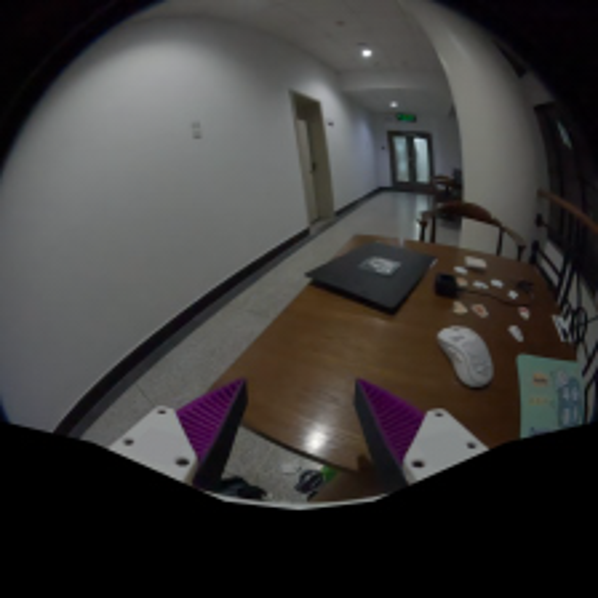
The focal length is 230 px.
Find a chair. Give the pixel, then the depth in metres.
x=465, y=212, 1.06 meters

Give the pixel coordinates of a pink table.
no pink table in this image

What's the additional depth of the point at x=332, y=132 compared with the white corridor wall seen at x=134, y=188? In metres, please.
2.12

Need to know the nearer one: the point at x=345, y=228 or the point at x=383, y=121.
point at x=345, y=228

how much deeper in the frame is the point at x=356, y=190 than the wooden table seen at x=335, y=348
In metres, please.
4.23

Can the camera see the white mouse right now?
yes

